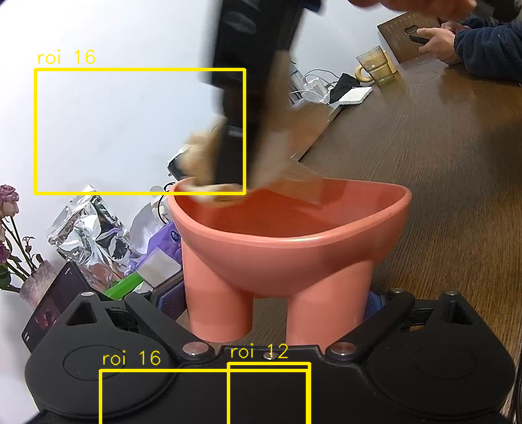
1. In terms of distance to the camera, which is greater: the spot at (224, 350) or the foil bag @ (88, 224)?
the foil bag @ (88, 224)
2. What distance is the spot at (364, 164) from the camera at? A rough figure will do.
34 cm
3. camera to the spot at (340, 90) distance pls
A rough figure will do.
75 cm
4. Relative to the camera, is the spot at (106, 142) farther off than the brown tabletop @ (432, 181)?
yep
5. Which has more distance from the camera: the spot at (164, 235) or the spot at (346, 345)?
the spot at (164, 235)
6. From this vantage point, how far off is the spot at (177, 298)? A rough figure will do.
11 cm
